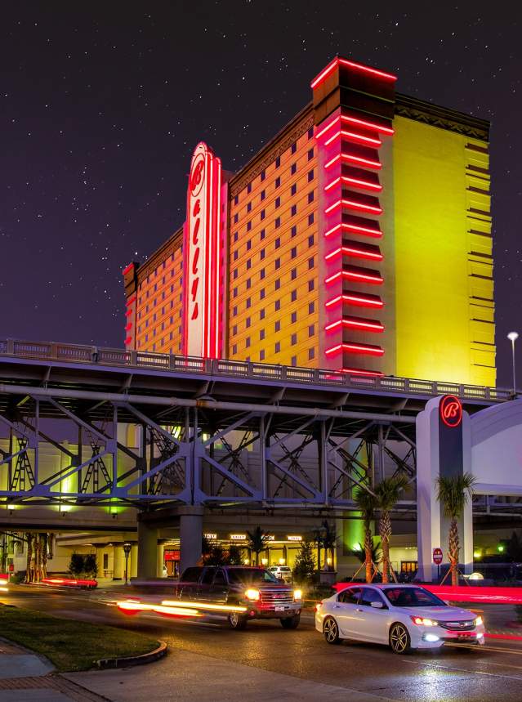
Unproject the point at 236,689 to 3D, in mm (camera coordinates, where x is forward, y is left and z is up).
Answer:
(14414, 384, -5298)

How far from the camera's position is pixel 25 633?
72.3 feet

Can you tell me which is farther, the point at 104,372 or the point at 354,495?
the point at 354,495

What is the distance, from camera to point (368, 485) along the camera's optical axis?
6775cm

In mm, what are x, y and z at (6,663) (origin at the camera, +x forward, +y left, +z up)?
(16562, 4573, -5617)

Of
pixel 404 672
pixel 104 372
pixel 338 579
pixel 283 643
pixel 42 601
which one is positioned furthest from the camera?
pixel 338 579

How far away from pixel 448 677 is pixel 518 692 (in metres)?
1.98

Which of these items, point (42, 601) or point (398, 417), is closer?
point (42, 601)

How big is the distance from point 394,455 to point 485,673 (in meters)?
48.3

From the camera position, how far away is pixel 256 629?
26.6 m

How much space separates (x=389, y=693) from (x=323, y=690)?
1.01m

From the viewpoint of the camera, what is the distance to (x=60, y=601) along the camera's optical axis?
43.2m

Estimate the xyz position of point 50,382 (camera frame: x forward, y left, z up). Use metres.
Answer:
(54.03, 12.38, -1.87)

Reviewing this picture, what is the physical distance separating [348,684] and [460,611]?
224 inches

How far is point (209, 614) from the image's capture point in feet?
89.3

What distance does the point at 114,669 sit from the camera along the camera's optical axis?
54.6 ft

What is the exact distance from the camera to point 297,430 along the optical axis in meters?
59.3

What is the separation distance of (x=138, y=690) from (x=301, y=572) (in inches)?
1643

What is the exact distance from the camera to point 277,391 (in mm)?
59219

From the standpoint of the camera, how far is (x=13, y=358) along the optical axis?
167 ft

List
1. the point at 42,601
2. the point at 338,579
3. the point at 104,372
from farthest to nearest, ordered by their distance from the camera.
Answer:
the point at 338,579, the point at 104,372, the point at 42,601

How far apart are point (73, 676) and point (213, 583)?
12.0 metres

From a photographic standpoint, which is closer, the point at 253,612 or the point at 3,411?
the point at 253,612
